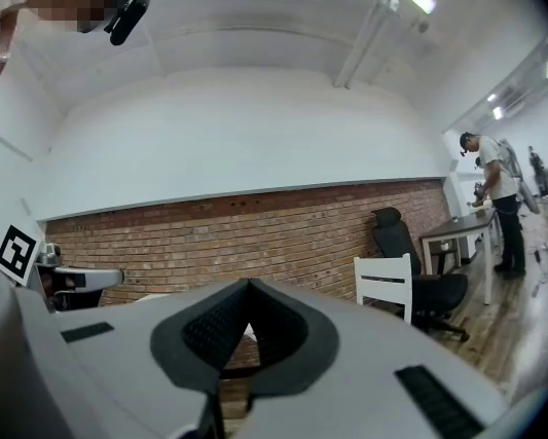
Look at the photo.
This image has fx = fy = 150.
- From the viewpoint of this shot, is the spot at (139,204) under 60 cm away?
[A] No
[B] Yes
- A
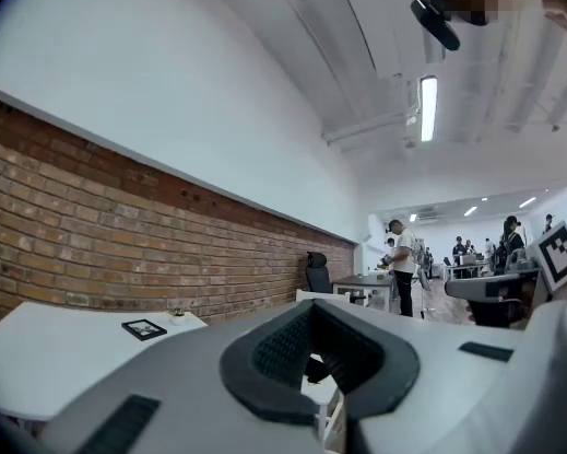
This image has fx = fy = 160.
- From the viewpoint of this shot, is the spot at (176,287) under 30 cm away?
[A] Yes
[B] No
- B
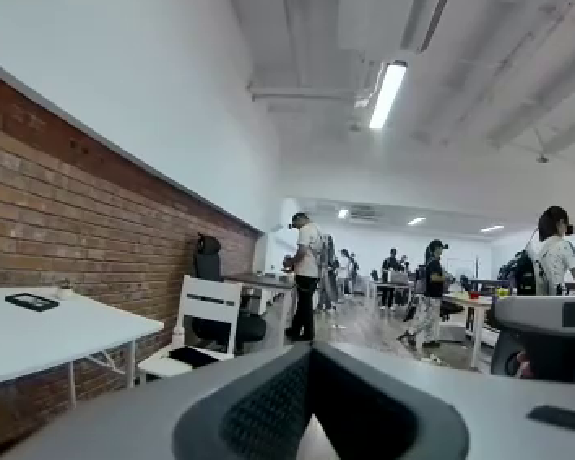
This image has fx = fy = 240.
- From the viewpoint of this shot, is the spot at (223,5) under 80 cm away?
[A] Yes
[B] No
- B
